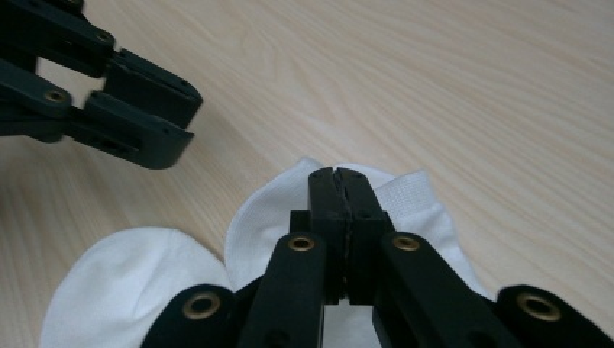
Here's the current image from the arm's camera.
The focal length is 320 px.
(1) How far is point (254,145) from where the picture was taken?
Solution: 0.197 metres
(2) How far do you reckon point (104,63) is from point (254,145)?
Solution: 0.087 metres
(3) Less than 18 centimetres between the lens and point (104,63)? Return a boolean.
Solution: true
